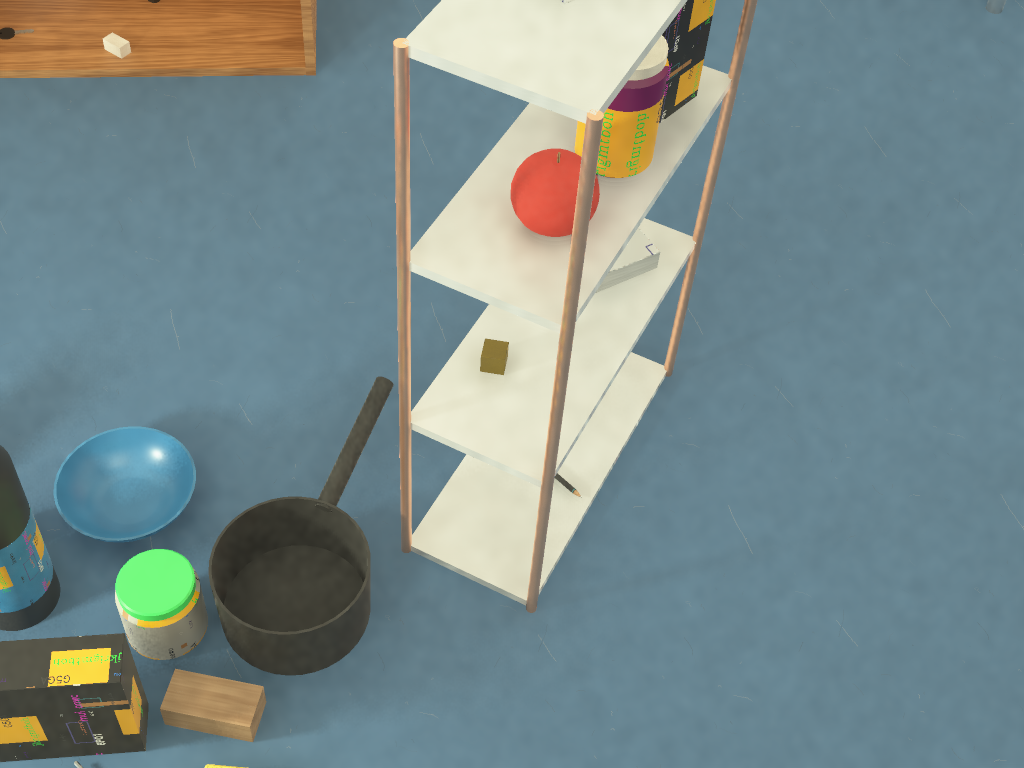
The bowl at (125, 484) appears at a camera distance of 161cm.
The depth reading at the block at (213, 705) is 141cm.
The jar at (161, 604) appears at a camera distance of 141cm.
